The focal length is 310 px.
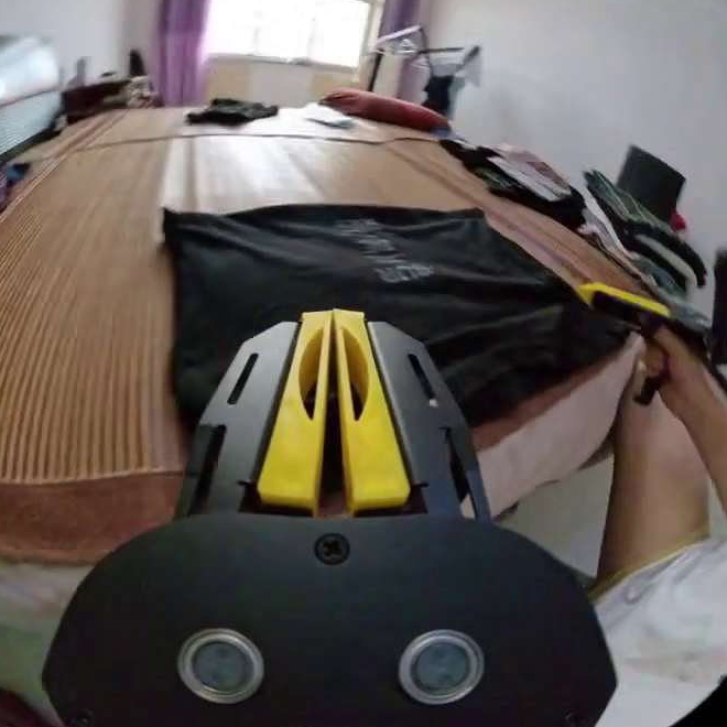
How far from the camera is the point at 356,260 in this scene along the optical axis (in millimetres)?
786

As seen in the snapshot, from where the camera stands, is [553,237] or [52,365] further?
[553,237]

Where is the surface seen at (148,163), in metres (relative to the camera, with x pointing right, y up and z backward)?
(-1.023, 0.928, -1.047)

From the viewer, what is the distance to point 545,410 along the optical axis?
25.39 inches

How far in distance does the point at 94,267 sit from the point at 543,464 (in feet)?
3.928

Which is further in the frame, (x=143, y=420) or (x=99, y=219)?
(x=99, y=219)

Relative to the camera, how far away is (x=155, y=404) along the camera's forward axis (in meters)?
0.443

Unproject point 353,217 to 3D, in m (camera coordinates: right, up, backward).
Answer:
(-0.029, 0.496, -0.985)

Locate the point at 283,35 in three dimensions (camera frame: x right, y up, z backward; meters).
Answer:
(-1.587, 7.178, -4.233)

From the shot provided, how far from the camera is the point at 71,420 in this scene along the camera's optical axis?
0.367 m

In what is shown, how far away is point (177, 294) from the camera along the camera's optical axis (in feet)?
1.936

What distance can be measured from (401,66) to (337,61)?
6.702 ft

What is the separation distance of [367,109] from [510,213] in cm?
213.3

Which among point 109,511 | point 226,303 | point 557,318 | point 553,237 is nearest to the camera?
point 109,511

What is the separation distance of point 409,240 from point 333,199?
36.7cm

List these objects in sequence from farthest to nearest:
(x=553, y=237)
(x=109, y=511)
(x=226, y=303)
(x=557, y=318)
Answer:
(x=553, y=237)
(x=557, y=318)
(x=226, y=303)
(x=109, y=511)

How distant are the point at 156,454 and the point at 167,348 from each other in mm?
215

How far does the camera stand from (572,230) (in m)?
1.469

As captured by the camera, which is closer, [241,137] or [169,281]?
[169,281]

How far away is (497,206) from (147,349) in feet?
5.283

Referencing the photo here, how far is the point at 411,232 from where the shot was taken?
3.258 ft

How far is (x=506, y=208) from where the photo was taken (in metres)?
1.391

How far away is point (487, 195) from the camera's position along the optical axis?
1.475m
